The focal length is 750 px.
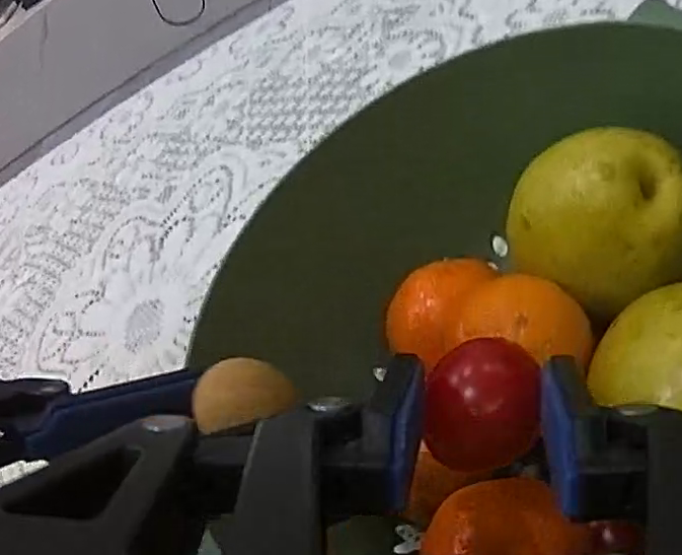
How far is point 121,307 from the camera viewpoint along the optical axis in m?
0.439

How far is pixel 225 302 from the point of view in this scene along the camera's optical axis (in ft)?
0.822

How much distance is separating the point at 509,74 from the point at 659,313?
106 mm

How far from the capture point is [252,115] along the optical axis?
49.7 cm

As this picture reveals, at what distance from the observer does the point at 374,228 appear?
27.4 cm

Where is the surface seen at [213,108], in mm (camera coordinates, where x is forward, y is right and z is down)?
(534, -94, -119)

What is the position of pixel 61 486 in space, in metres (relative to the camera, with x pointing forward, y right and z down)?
(0.083, -0.034, 0.025)

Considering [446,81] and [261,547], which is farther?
[446,81]

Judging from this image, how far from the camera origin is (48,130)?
200.8 cm

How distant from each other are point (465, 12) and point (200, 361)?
0.293 meters

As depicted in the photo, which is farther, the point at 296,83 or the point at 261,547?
the point at 296,83

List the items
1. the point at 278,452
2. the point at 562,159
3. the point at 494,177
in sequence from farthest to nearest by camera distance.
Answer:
the point at 494,177 → the point at 562,159 → the point at 278,452

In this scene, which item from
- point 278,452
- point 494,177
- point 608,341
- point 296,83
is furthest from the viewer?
point 296,83

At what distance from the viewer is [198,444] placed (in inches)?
3.85

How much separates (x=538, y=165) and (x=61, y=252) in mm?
409

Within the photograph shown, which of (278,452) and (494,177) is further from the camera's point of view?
(494,177)

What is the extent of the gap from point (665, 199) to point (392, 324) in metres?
0.101

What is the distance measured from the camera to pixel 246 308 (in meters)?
0.254

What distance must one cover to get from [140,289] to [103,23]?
157.2 centimetres

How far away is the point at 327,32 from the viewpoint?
0.509m

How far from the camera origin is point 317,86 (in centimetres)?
47.0

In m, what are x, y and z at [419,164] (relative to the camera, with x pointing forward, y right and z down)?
(0.269, 0.028, -0.040)
